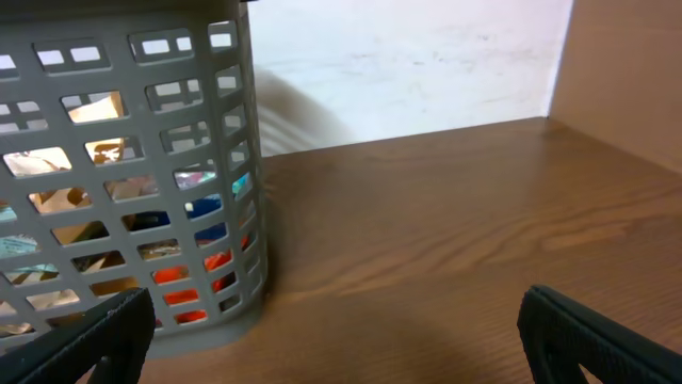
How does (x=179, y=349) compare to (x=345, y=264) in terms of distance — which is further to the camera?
(x=345, y=264)

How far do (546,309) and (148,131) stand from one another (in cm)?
17.8

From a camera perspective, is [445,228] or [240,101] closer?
[240,101]

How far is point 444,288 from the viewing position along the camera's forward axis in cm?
32.4

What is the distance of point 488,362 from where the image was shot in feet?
0.847

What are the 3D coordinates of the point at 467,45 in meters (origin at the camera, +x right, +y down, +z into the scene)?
(0.225, -0.252, 0.597)

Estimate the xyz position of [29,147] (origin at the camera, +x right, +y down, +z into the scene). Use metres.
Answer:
(-0.145, -0.020, 0.161)

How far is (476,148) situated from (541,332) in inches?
21.32

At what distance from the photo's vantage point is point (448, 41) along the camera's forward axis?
1.928ft

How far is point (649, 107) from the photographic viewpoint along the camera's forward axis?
0.495 meters

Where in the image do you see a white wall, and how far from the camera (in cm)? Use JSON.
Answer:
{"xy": [405, 64], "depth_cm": 59.5}

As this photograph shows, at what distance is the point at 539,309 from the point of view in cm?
8.4

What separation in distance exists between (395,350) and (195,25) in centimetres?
25.9

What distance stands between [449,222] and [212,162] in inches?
11.84

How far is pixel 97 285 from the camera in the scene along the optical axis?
219mm

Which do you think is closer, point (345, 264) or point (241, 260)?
point (241, 260)

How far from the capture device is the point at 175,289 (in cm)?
23.2

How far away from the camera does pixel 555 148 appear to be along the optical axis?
1.836 ft
